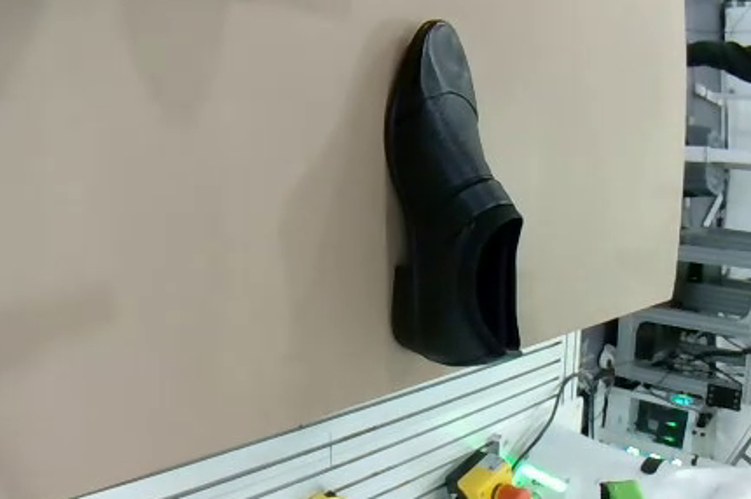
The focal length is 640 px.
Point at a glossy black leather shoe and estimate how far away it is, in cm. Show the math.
Position in the image: (454, 314)
Edge pixels: (448, 24), (459, 364)
Span in the image = √((459 - 448)² + (364 - 24)²) = 340 px
Real span ≈ 27.1 cm
Distance from the camera = focal length × real span / span in the image = 640 × 27.1 / 340 = 51.0 cm
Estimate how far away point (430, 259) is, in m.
0.47
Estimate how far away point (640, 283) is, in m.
0.88
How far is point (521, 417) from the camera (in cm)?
95.4
